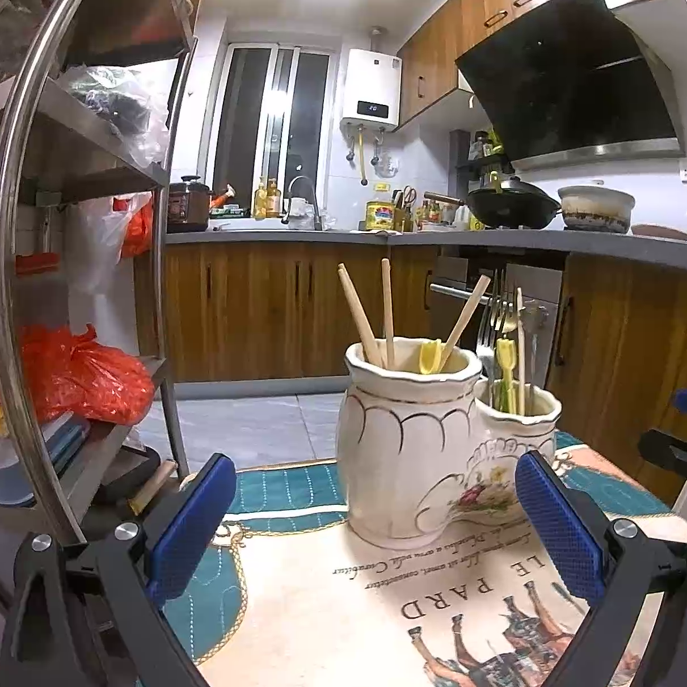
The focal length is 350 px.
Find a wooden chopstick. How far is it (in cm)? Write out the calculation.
Position in the image: (472, 302)
Edge pixels: (439, 364), (487, 277)
Span in the image = sqrt((487 - 439)^2 + (364 - 277)^2) = 99 px
Real span: about 6.9 cm
Distance from the camera = focal length * real span / span in the image = 350 * 6.9 / 99 = 24.4 cm
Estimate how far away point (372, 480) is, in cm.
19.6
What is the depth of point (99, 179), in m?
0.448
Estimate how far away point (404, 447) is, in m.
0.186
